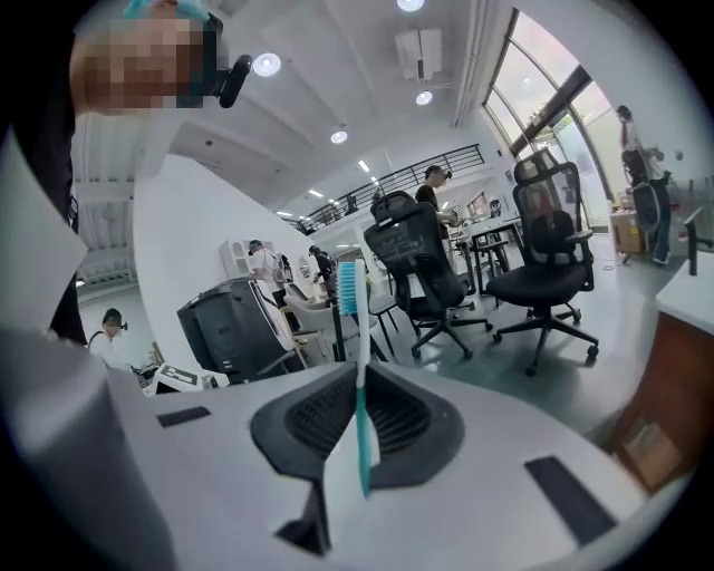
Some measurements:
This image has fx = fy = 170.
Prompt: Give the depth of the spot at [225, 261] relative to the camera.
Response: 2.25 meters

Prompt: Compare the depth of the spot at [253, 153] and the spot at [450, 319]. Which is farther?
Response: the spot at [253, 153]

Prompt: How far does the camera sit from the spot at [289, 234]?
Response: 4.02 meters

